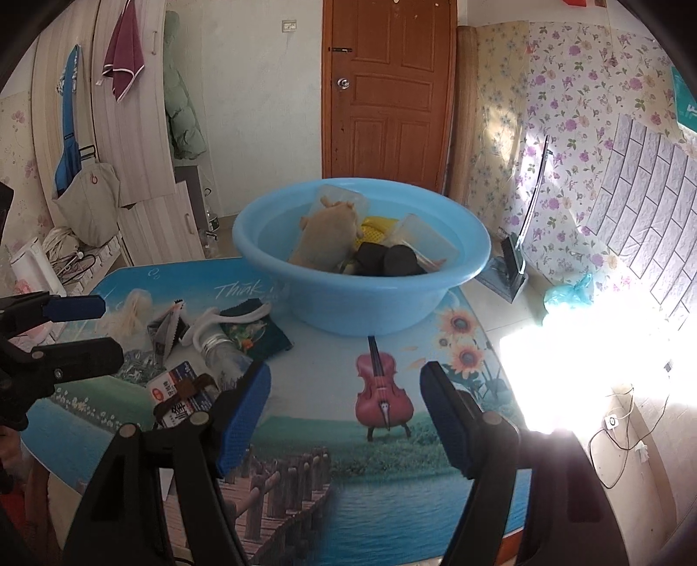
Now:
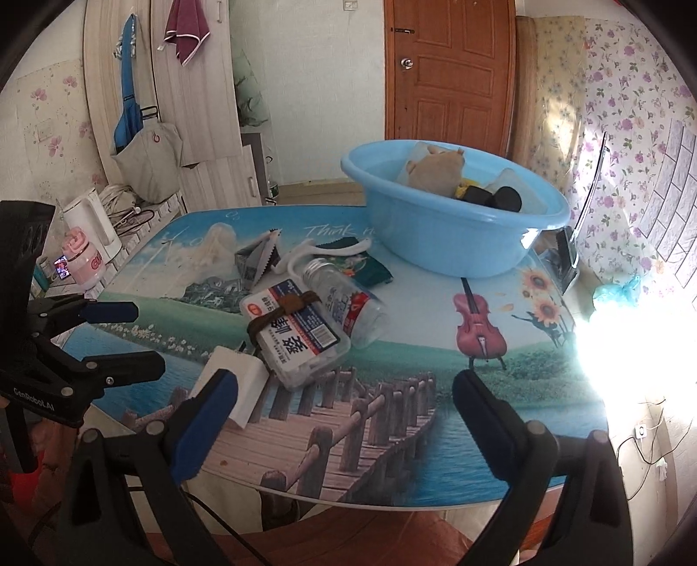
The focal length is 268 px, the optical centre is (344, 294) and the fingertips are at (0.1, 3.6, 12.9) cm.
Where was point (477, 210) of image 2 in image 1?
[361, 283]
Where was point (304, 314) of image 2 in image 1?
[198, 399]
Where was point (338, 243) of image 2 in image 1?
[242, 307]
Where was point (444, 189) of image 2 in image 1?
[336, 249]
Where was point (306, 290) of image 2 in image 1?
[201, 372]
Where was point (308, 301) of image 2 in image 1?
[201, 385]
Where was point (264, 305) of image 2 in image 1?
[165, 389]
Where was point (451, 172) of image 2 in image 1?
[342, 229]
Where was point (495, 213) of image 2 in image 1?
[382, 282]
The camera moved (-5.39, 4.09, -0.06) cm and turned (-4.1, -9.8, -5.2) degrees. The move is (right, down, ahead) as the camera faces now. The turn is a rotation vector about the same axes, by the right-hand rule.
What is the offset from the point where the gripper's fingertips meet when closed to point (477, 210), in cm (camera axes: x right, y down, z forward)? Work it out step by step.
In image 1: (361, 283)
Lens distortion: too large to triangulate
Estimated depth ~ 15.8 cm
Right of the camera ~ 8.9 cm
Down from the camera ~ -5.6 cm
Offset = (right, down, depth) - fingertips = (8.9, -5.6, 15.8) - (0.1, 3.6, 12.9) = (8.8, -9.2, 2.9) cm
Would the fingertips close on that exact spot? no
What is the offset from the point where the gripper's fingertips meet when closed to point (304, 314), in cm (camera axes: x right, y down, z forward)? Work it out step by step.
In image 1: (198, 399)
Lens distortion: too large to triangulate
Estimated depth ~ 18.3 cm
Right of the camera = (x - centre x) * depth / focal length = (304 - 344) * 18.3 / 268 = -2.7 cm
Down from the camera = (y - centre y) * depth / focal length = (314 - 294) * 18.3 / 268 = 1.4 cm
Offset = (right, down, depth) - fingertips = (-2.7, 1.4, 18.3) - (0.1, 3.6, 12.9) = (-2.8, -2.2, 5.4) cm
Would the fingertips close on that exact spot? no
